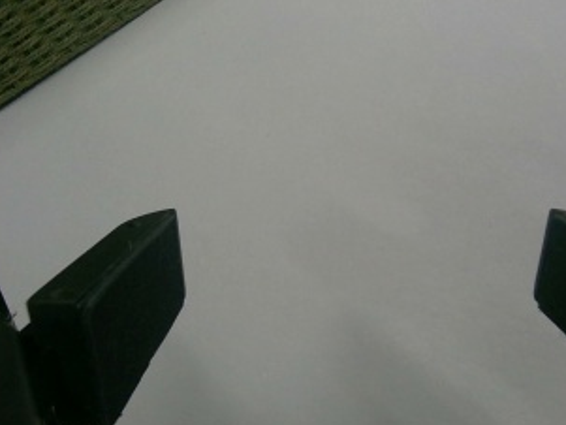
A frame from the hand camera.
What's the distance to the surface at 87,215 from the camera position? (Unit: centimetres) 28.3
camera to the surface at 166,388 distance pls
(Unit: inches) 8.1
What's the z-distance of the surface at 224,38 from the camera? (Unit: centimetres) 34.4
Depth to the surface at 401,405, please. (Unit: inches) 6.6
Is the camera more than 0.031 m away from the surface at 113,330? yes
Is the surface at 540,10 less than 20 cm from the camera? no
